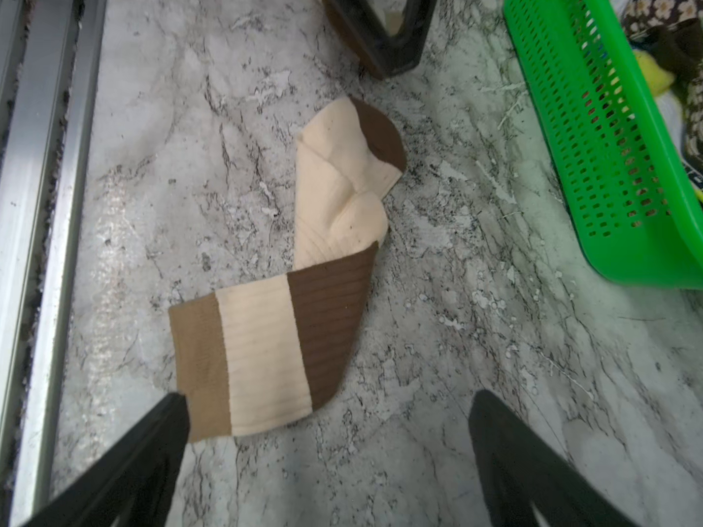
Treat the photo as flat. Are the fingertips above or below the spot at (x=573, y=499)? In the photo, the fingertips are above the spot at (x=573, y=499).
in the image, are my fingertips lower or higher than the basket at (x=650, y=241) The fingertips are lower in the image.
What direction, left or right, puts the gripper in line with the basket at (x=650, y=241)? For the basket at (x=650, y=241), it's right.
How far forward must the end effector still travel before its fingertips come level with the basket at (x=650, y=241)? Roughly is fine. Looks like 0.14 metres.
